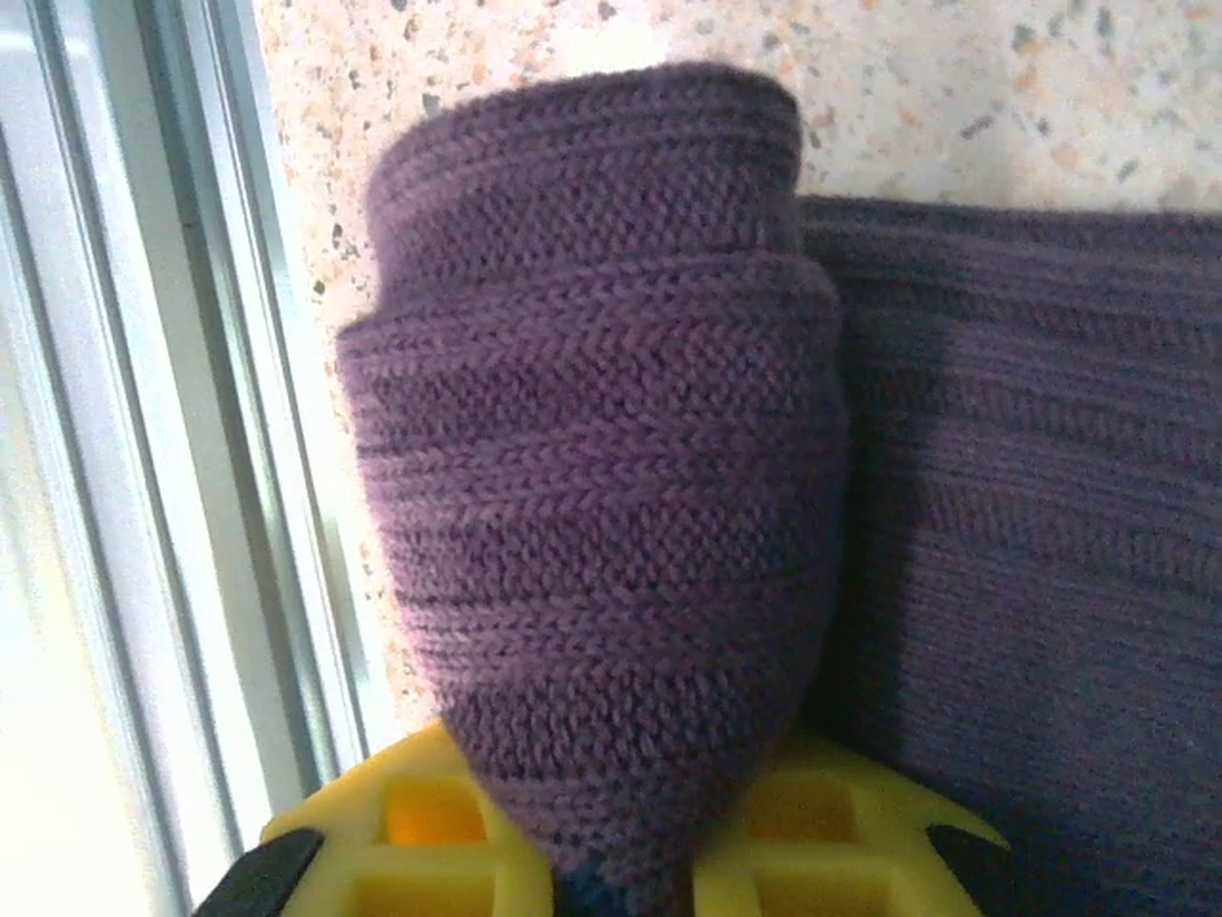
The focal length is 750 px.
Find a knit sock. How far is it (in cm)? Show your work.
Pixel: (592, 383)
Endpoints: (536, 89), (696, 847)
Span in the image = √((696 − 536)² + (847 − 89)²) = 775 px
Real span ≈ 6.0 cm
Distance from the camera = focal length × real span / span in the image = 750 × 6.0 / 775 = 5.8 cm
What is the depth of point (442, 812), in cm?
7.2
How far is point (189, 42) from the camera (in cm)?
14.8
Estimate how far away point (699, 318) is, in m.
0.06
